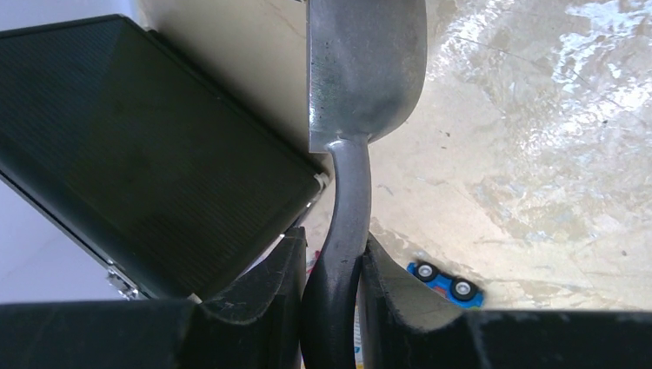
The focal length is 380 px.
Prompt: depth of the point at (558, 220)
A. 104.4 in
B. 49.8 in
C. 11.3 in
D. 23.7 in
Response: C.

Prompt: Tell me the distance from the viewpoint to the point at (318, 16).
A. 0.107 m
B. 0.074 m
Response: A.

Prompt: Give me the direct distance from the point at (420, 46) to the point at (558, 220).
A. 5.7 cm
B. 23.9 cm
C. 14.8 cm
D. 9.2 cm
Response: B.

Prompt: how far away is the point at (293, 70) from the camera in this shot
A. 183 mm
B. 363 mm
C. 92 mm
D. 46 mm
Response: B.

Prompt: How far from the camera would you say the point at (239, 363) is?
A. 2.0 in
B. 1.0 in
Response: A.

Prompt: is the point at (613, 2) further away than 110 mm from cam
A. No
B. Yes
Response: B.

